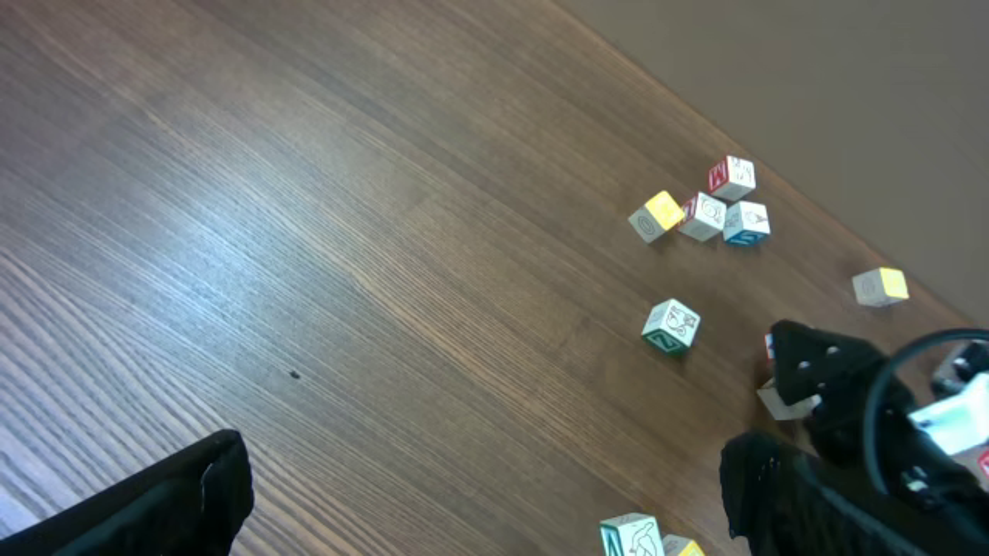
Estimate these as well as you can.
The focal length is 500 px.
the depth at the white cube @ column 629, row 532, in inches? 13.2 in
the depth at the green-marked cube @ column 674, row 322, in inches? 15.9 in
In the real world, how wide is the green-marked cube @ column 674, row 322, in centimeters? 3.7 cm
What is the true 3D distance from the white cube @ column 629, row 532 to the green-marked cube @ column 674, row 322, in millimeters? 161 mm
